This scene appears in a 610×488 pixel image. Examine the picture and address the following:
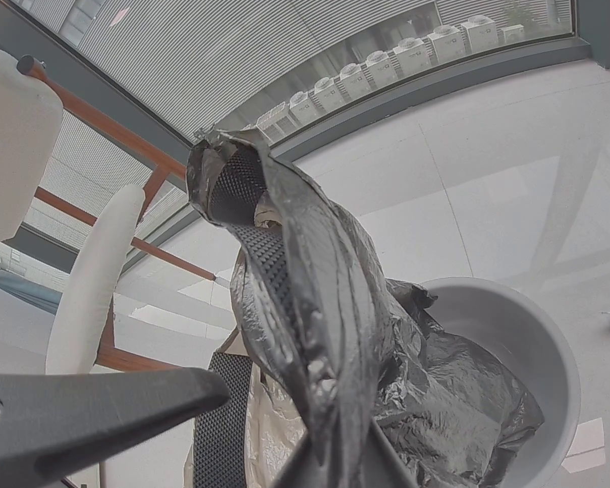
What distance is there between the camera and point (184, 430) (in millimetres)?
661

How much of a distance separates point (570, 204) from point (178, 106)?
1.133 m

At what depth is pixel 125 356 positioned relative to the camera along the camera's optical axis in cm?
27.2

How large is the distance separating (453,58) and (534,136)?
0.375 m

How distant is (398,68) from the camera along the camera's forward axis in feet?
2.297

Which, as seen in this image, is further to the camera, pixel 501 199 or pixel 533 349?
pixel 501 199

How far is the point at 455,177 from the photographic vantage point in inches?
20.62

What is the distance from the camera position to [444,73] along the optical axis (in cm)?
64.3

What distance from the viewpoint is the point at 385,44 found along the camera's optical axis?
64.7 centimetres

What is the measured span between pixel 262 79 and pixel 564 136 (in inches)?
33.18

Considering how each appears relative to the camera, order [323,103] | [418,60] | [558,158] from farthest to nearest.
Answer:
[323,103]
[418,60]
[558,158]

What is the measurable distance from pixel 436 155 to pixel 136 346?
1.382 m

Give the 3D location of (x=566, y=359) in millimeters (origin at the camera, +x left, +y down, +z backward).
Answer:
(-208, 87, -133)

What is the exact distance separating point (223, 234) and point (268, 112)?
0.465 metres

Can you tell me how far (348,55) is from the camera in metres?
0.694

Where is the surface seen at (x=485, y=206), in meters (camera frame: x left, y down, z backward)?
(-0.357, -0.086, -0.452)

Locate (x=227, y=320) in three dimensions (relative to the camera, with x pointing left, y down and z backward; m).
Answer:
(0.233, 0.219, -0.744)

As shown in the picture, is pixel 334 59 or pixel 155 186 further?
pixel 334 59

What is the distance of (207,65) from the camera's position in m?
0.731

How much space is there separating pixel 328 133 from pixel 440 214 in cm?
49.7

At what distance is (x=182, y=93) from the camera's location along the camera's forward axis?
80.3 centimetres

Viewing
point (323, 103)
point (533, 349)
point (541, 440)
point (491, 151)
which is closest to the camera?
point (541, 440)

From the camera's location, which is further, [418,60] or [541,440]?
[418,60]
